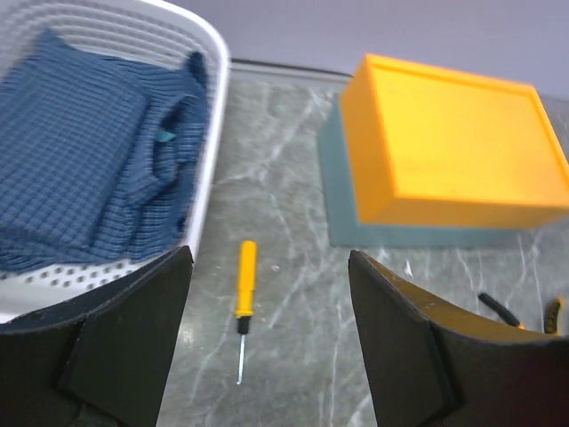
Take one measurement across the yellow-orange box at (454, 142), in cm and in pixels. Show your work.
True span ≈ 23.9 cm
Edges: (346, 139), (559, 145)
Span in the image = √((559 - 346)² + (145 - 139)²) = 213 px
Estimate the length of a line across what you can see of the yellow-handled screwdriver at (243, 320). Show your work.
True span ≈ 14.5 cm
Edges: (240, 383), (248, 241)
Span in the image = √((248 - 240)² + (383 - 241)²) = 142 px
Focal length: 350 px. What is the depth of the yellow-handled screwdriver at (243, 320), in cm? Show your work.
Distance from the camera = focal length · true span / span in the image = 350 · 14.5 / 142 = 35.7 cm
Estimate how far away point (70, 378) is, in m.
0.067
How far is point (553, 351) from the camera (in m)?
0.042
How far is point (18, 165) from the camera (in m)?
0.303
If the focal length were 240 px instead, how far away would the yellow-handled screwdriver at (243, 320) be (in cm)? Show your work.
Distance from the camera = focal length · true span / span in the image = 240 · 14.5 / 142 = 24.5 cm
